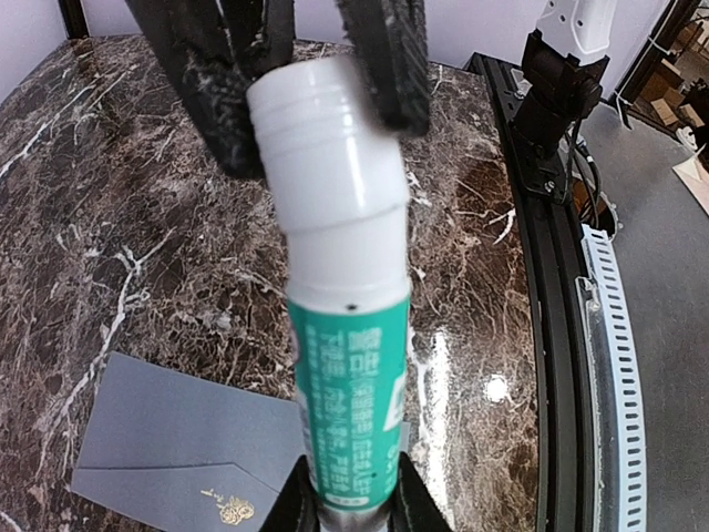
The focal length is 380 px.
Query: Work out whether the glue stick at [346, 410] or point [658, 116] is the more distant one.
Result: Point [658, 116].
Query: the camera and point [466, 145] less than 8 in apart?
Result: Nope.
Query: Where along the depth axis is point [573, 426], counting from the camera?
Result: 9.9 in.
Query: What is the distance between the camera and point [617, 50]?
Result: 17.7 in.
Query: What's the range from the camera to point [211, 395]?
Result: 9.2 in.
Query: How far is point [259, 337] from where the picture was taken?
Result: 10.3 in.
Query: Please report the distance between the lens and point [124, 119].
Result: 14.1 in.
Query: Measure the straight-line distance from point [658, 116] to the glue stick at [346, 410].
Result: 137.8 in.
